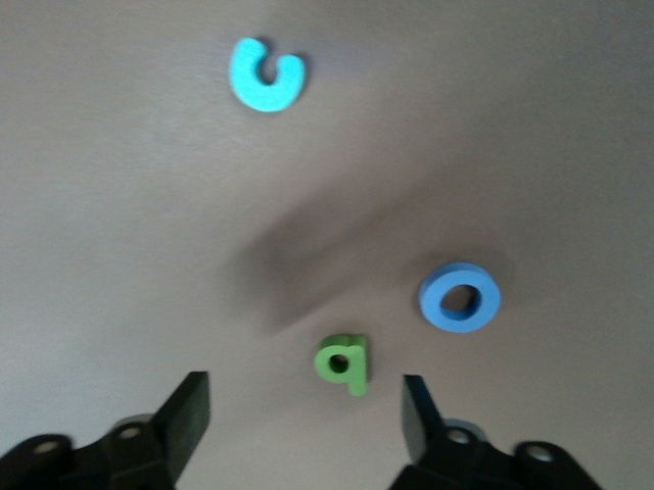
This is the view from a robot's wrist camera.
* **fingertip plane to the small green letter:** 3 cm.
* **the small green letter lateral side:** Right.
